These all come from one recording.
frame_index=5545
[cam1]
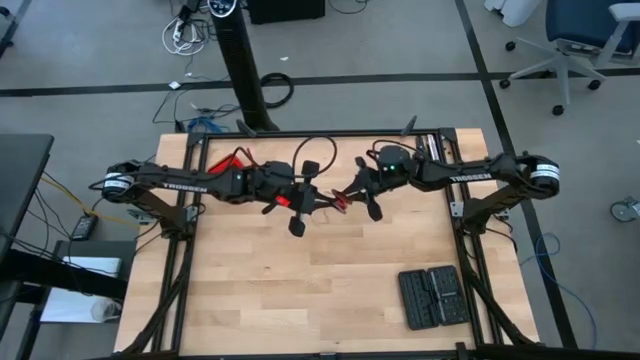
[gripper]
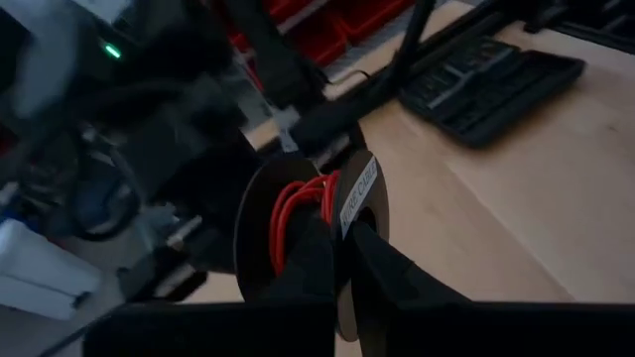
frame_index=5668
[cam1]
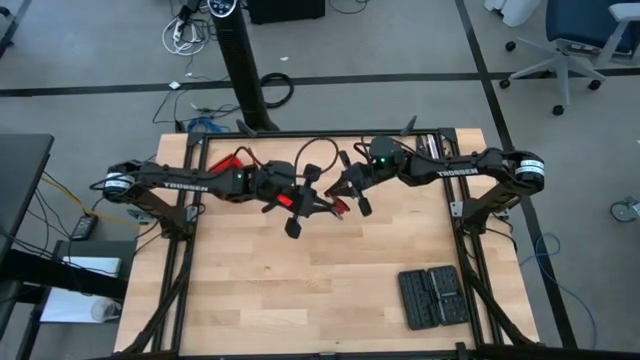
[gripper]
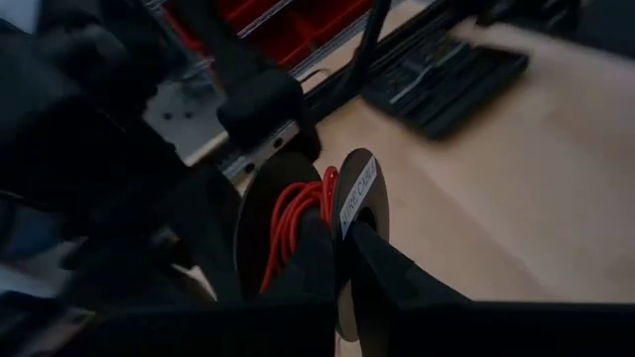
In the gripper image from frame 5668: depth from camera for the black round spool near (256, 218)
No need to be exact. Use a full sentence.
The black round spool near (256, 218) appears at a camera distance of 124 millimetres.

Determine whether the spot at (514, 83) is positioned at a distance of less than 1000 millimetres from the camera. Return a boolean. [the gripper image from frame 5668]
True

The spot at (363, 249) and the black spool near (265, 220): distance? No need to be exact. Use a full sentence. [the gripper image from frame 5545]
The real-world distance between the spot at (363, 249) and the black spool near (265, 220) is approximately 54 millimetres.

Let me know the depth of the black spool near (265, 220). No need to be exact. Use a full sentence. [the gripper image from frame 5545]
Along the camera's viewing axis, the black spool near (265, 220) is 126 millimetres out.

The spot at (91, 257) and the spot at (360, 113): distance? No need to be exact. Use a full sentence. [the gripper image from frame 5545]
Between the spot at (91, 257) and the spot at (360, 113), the distance is 2752 millimetres.

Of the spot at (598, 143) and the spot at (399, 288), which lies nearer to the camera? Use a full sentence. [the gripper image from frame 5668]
Of the two, the spot at (598, 143) and the spot at (399, 288), the one nearest the camera is the spot at (399, 288).

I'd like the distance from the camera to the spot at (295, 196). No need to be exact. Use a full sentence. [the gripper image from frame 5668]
The z-distance from the camera to the spot at (295, 196) is 130 millimetres.

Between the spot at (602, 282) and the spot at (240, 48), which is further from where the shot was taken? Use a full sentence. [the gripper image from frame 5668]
Given the spot at (240, 48) and the spot at (602, 282), the farther one from the lens is the spot at (240, 48).

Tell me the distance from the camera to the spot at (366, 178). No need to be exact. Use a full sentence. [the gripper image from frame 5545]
The spot at (366, 178) lies at roughly 121 millimetres from the camera.

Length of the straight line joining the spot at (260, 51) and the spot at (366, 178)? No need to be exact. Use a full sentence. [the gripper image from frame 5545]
The real-world distance between the spot at (260, 51) and the spot at (366, 178) is approximately 409 millimetres.

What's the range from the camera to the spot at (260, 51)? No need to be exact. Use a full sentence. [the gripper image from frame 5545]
The camera is separated from the spot at (260, 51) by 468 millimetres.

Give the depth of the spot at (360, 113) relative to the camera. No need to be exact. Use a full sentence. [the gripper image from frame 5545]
Relative to the camera, the spot at (360, 113) sits at a depth of 555 millimetres.

